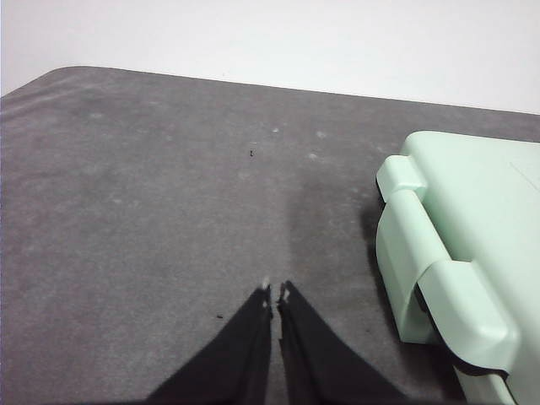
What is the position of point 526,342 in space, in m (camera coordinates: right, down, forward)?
(0.106, 0.060, 0.163)

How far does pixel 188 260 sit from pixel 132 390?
0.105 meters

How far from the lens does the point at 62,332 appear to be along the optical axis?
233 mm

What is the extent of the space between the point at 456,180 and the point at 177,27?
1.787 ft

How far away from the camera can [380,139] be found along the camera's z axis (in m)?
0.535

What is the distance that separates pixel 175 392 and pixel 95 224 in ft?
0.935

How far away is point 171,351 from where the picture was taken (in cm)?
23.0

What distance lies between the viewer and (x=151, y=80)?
2.140 feet

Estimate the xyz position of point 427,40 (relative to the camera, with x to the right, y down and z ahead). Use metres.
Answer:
(0.253, -0.272, 0.646)

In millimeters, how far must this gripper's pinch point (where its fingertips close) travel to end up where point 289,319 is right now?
28

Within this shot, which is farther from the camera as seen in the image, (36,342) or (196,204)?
(196,204)

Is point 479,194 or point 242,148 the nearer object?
point 479,194

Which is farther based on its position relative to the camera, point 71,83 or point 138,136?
point 71,83

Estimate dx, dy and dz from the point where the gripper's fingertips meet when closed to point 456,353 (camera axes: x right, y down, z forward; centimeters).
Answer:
(8.2, 4.0, 5.5)

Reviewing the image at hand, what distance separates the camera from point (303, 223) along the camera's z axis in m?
0.352

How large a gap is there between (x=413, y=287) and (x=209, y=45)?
0.567m

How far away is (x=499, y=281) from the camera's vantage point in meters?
0.187

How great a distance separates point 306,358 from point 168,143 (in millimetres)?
416

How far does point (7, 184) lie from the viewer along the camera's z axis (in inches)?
13.95

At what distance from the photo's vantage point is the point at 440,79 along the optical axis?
68.5 centimetres

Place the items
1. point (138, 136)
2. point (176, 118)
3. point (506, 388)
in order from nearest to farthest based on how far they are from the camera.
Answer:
point (506, 388)
point (138, 136)
point (176, 118)

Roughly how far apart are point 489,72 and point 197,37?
1.678 feet

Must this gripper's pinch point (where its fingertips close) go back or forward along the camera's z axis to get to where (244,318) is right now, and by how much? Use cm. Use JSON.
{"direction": "back", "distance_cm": 2.8}

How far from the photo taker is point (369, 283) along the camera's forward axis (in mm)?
295

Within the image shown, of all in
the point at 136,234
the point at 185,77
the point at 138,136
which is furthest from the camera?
the point at 185,77

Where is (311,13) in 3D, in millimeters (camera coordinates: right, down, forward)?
(57, -307, 622)

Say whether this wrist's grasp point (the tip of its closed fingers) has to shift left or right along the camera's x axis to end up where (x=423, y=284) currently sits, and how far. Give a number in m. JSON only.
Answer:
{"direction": "right", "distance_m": 0.079}
